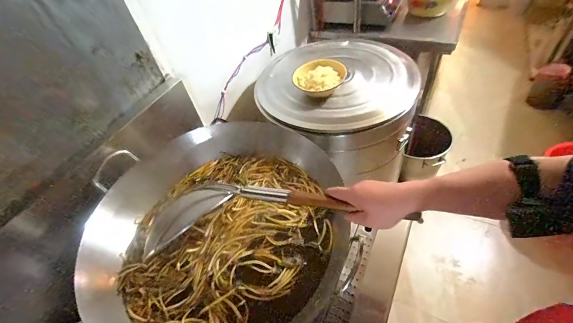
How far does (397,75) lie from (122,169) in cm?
95.1

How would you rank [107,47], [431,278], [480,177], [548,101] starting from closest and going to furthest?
[480,177] < [107,47] < [431,278] < [548,101]

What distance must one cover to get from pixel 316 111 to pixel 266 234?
47.0 cm

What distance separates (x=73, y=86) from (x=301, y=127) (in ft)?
1.995

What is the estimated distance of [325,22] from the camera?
61.92 inches

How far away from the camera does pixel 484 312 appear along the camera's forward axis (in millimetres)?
1257

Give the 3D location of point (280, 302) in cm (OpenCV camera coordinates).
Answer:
(-1.2, 27.7, 54.7)

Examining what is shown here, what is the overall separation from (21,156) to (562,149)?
2054mm

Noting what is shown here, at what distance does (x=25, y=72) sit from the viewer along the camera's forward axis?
0.605 m

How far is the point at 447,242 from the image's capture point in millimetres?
1417

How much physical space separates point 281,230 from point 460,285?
1.186 m

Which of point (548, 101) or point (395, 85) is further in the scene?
point (548, 101)

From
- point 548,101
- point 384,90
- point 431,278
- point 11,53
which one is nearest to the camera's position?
point 11,53

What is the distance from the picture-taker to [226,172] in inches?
32.01

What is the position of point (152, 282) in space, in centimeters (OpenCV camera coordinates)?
(-29.1, 26.2, 60.8)

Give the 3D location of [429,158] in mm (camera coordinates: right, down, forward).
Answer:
(752, -15, 1436)

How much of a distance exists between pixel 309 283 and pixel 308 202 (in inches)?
7.24

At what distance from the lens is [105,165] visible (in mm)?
693

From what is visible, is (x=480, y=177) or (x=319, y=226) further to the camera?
(x=319, y=226)

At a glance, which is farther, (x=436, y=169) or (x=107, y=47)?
(x=436, y=169)

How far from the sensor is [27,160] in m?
0.662

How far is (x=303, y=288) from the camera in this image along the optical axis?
0.562m

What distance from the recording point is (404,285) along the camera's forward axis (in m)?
1.349
